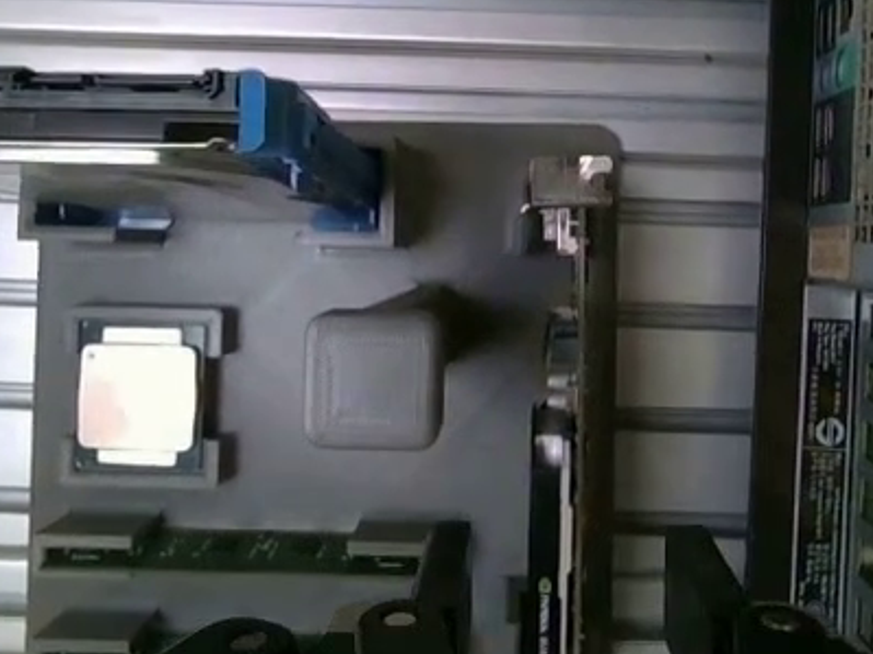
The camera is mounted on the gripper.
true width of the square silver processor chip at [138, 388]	4.3 cm
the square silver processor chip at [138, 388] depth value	30.7 cm
